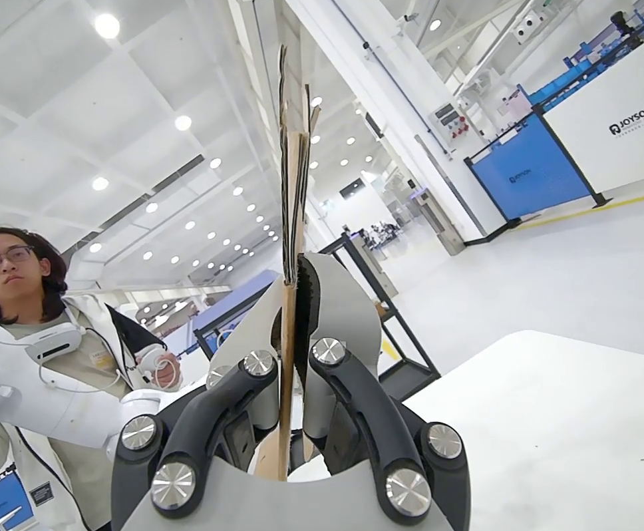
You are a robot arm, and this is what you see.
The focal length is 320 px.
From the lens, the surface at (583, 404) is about forty centimetres away.
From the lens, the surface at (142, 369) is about eighty-one centimetres away.
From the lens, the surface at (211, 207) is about five hundred forty-nine centimetres away.
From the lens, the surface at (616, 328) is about one hundred fifty-six centimetres away.
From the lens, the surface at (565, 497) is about thirty-one centimetres away.
